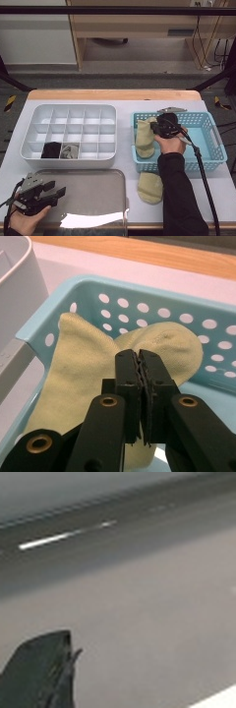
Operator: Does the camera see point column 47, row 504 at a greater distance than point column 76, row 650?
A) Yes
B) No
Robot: A
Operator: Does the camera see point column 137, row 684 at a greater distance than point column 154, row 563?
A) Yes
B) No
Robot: B
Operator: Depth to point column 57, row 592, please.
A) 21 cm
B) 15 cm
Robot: B
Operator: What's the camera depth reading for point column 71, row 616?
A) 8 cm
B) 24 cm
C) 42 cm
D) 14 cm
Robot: D
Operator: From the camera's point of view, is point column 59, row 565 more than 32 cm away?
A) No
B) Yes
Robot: A
